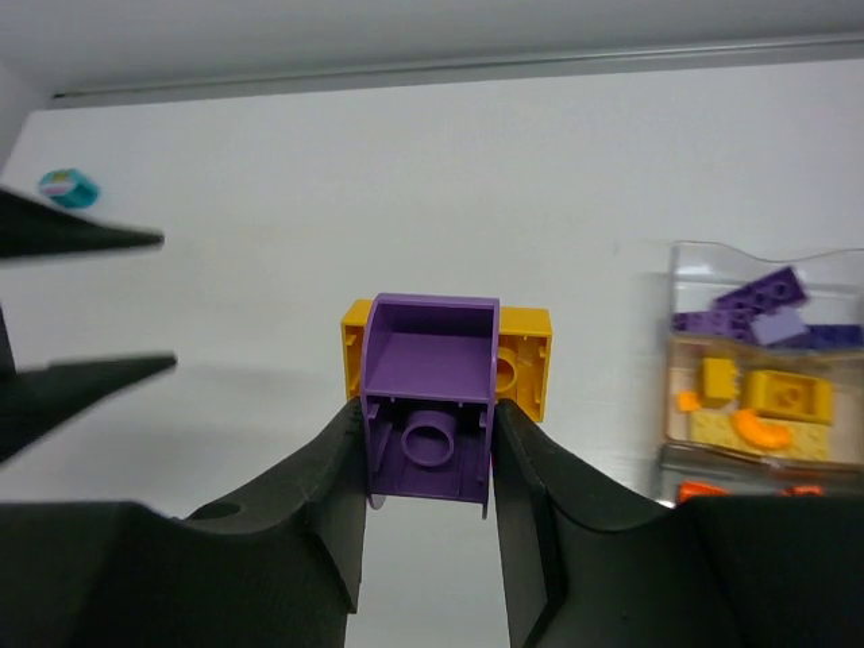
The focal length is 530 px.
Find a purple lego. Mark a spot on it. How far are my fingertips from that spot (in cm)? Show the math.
Where the fingertips would meet: at (431, 411), depth: about 14.9 cm
Purple lego: at (429, 354), depth: about 13.4 cm
Forward = object depth - fingertip depth = 13.4 - 14.9 = -1.5 cm
Right of the fingertips: about 0.0 cm
Down from the fingertips: about -1.7 cm
Distance = sqrt(forward^2 + right^2 + down^2) = sqrt((-1.5)^2 + 0.0^2 + (-1.7)^2) = 2.3 cm
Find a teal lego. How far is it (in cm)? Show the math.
Location: (66, 189)
Opposite edges: (46, 173), (91, 204)
Size in the image = sqrt((91 - 46)^2 + (204 - 173)^2) = 55 px
Real size: about 6.4 cm
Distance from the camera = focal length * real size / size in the image = 530 * 6.4 / 55 = 61.7 cm
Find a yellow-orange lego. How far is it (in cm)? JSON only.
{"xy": [523, 359], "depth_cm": 15.2}
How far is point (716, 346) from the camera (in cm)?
39.2
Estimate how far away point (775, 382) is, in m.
0.407
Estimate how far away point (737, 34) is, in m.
0.568
